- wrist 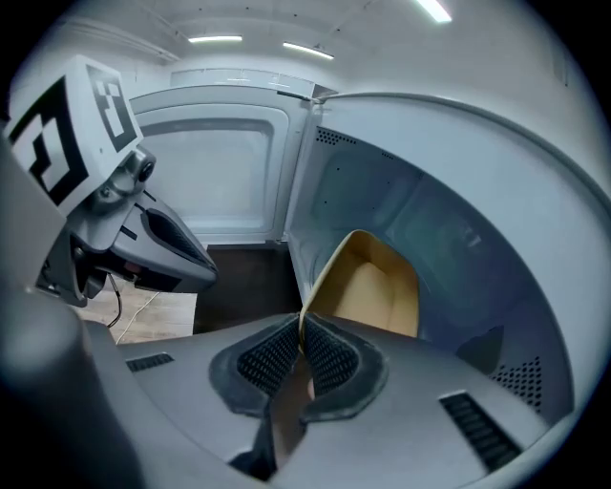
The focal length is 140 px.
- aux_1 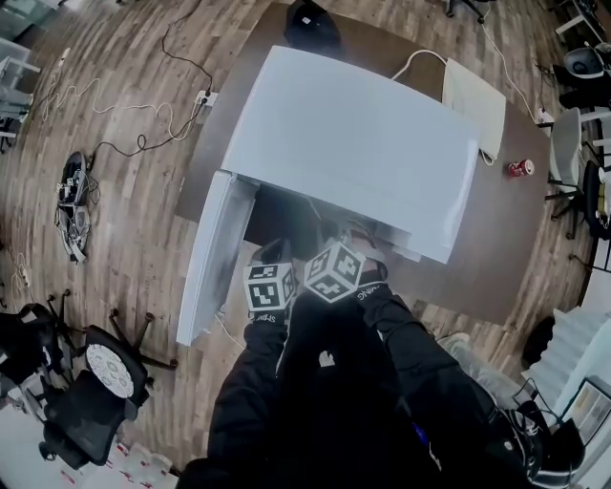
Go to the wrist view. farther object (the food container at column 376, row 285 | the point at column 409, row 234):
point at column 409, row 234
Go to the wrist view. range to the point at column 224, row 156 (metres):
0.159
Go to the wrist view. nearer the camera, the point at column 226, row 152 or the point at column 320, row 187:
point at column 226, row 152
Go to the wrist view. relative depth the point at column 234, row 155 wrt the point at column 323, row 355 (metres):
0.083
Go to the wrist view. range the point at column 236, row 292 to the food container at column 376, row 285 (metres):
0.210
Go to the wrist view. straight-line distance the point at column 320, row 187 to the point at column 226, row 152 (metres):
0.141
